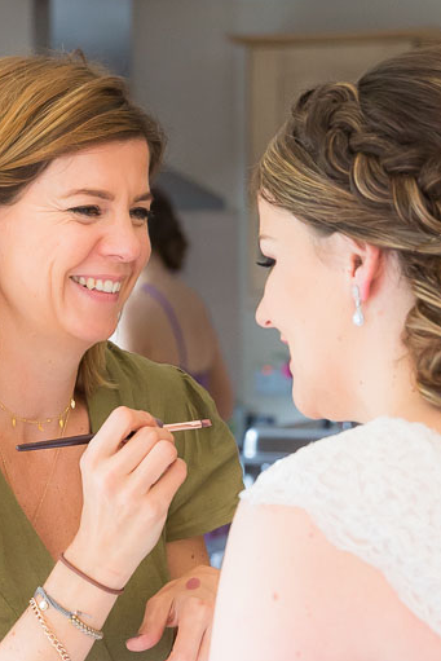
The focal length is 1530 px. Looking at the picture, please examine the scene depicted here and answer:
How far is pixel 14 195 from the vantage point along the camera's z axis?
1.43 meters

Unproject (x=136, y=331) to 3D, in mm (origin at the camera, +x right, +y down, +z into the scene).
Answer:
(-227, 4, 4132)

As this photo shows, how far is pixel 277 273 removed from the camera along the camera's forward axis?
1173 millimetres

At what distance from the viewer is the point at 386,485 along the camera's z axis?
101cm

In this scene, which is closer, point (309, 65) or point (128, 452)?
point (128, 452)

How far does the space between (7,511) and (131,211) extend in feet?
1.02

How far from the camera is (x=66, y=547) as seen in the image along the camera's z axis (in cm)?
141

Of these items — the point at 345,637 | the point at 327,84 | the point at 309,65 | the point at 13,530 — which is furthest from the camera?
the point at 309,65

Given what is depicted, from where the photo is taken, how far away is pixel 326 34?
23.2 ft

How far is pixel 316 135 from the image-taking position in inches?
45.1

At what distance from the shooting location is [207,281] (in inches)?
290

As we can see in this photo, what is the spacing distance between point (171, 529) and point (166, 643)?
12 cm

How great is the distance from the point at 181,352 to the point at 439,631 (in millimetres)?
3213

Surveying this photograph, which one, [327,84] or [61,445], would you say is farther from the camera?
[61,445]

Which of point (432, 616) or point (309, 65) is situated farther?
point (309, 65)

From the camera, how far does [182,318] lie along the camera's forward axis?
13.8ft

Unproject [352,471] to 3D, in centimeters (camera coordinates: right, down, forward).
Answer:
(9, 9, 102)

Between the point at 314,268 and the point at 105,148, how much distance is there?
1.26 ft

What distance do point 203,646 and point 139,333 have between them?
8.96ft

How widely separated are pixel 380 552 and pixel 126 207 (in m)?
0.58

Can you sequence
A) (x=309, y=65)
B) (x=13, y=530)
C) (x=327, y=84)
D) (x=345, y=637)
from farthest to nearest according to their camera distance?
(x=309, y=65), (x=13, y=530), (x=327, y=84), (x=345, y=637)

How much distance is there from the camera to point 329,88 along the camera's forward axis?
1.17m

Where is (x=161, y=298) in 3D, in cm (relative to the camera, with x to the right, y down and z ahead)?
(-16, -9, 419)
